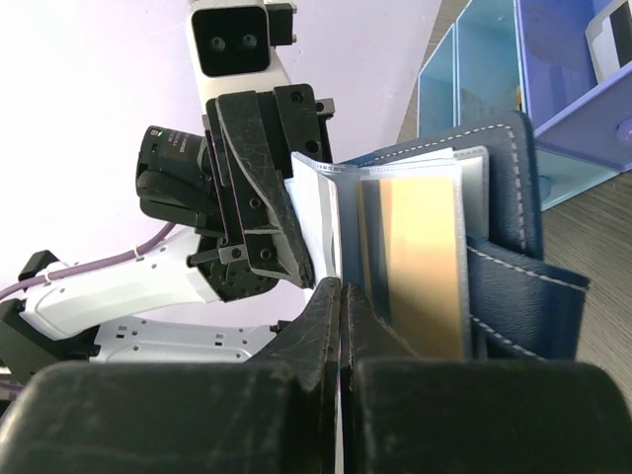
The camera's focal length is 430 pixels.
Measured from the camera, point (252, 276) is 37.4 centimetres away.
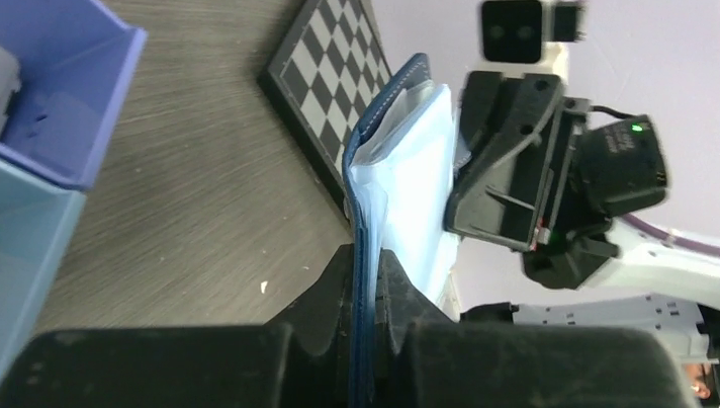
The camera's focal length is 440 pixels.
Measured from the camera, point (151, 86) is 27.3 centimetres away.
